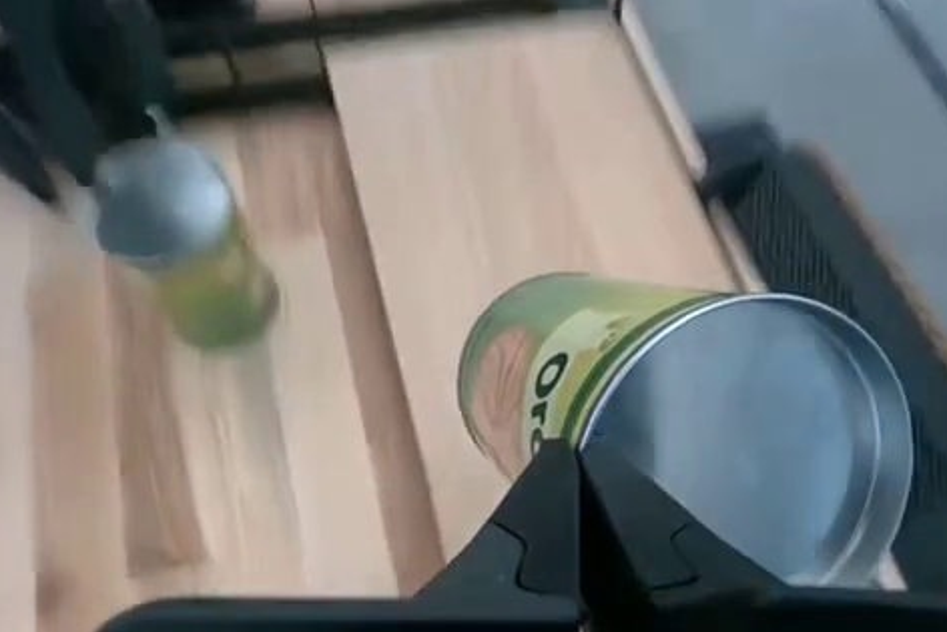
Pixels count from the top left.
**Question:** I'm wondering whether the can @ (169, 223) is less wide than 3 cm. Return a boolean.
**Answer:** false

**Question:** Can u tell how long the can @ (169, 223) is
Give it in cm. No need to be exact. Number only.
**Answer:** 11

**Question:** Depth to the can @ (169, 223), please. Give it in cm. No need to be exact. Number only.
**Answer:** 29

